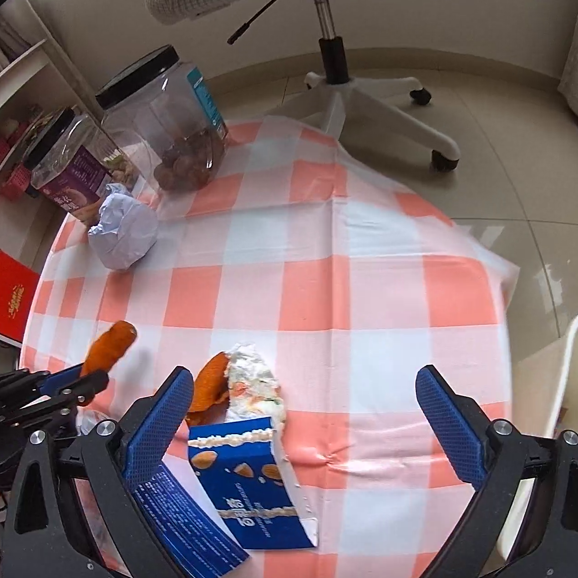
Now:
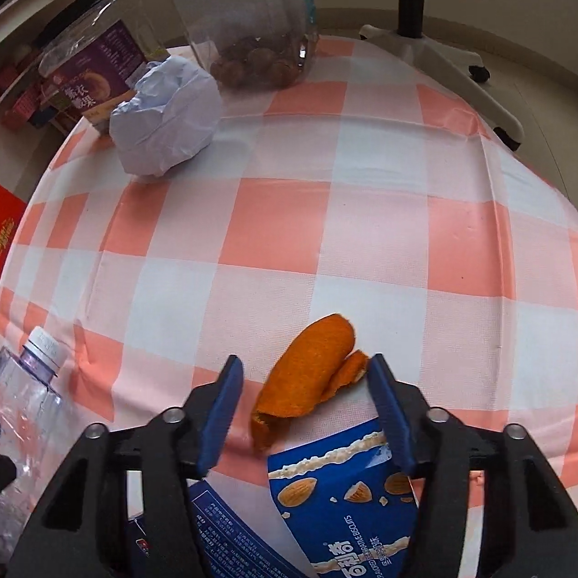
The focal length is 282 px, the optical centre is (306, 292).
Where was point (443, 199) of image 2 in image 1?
[295, 262]
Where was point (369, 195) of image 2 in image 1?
[245, 270]
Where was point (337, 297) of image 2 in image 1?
[224, 341]
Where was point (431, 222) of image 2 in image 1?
[284, 283]
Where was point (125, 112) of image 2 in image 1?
[95, 234]
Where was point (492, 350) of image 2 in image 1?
[328, 368]
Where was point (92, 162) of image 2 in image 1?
[83, 251]
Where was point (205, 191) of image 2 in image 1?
[154, 278]
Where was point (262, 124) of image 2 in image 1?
[185, 223]
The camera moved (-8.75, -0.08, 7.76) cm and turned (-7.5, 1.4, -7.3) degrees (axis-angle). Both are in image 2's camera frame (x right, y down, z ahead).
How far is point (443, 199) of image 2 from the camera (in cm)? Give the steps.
In image 1: (295, 262)
Lens distortion: too large to triangulate
Depth by eye ≈ 14.1 cm
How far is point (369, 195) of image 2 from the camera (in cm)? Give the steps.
In image 1: (245, 270)
Lens distortion: too large to triangulate
Depth by eye ≈ 14.8 cm
